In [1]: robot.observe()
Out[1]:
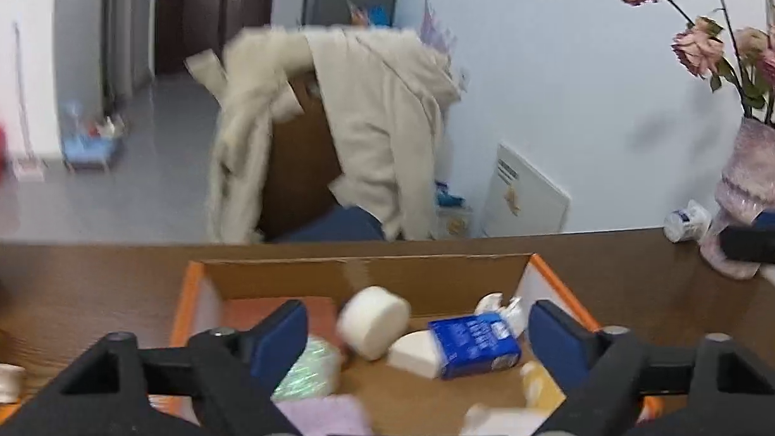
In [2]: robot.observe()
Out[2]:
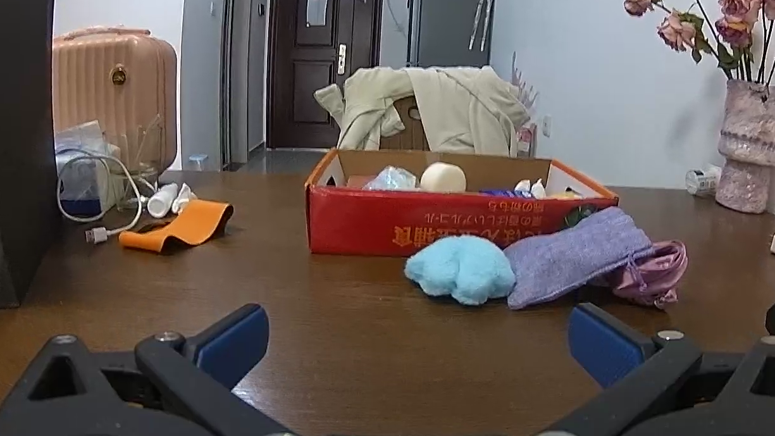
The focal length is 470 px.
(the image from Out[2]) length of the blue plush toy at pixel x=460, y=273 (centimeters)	9.3
